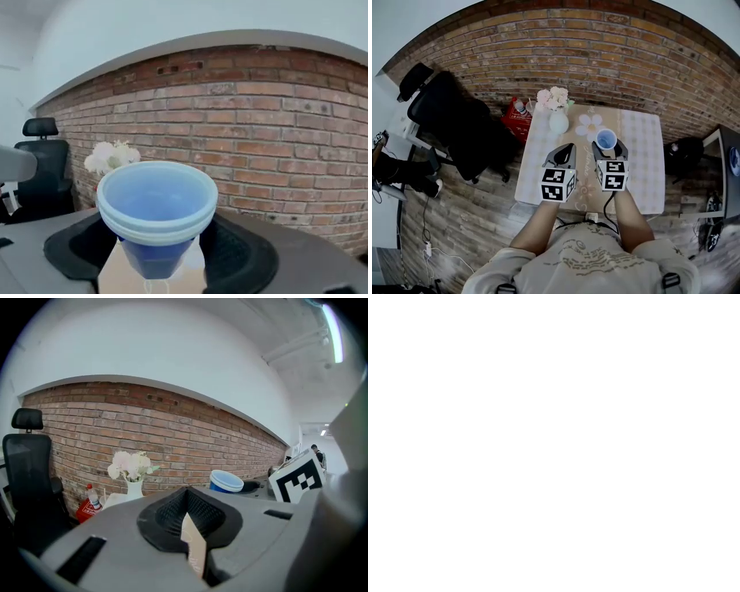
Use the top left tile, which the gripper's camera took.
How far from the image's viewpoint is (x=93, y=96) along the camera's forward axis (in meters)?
0.750

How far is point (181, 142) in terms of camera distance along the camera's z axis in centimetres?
59.7

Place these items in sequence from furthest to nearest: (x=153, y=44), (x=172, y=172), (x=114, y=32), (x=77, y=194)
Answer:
(x=77, y=194) > (x=114, y=32) > (x=153, y=44) > (x=172, y=172)

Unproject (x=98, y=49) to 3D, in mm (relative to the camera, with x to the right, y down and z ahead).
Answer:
(-454, -555, 522)

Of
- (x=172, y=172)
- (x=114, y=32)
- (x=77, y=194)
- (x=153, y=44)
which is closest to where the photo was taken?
(x=172, y=172)

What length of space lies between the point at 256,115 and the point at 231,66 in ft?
0.750

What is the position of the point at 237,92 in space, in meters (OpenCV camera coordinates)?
(0.225, -0.218, 0.507)

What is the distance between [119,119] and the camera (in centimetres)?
69.4

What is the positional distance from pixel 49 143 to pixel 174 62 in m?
1.193

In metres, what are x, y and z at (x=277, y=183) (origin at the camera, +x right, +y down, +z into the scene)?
(0.390, 0.147, 0.492)

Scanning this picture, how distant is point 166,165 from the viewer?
100mm

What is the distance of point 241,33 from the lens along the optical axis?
36.9 centimetres

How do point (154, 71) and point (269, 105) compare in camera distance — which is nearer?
point (269, 105)

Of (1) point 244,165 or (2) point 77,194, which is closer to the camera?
(1) point 244,165

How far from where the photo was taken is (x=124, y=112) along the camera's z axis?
26.76 inches

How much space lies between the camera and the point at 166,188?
9.8 cm

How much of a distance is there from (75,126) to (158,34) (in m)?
0.958

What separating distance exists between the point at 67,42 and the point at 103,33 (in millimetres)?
520

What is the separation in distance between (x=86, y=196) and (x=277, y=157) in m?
1.328

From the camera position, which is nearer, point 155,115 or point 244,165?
point 244,165

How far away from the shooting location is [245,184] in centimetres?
53.5

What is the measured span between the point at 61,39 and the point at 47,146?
101.2cm

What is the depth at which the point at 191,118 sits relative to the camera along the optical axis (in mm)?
573
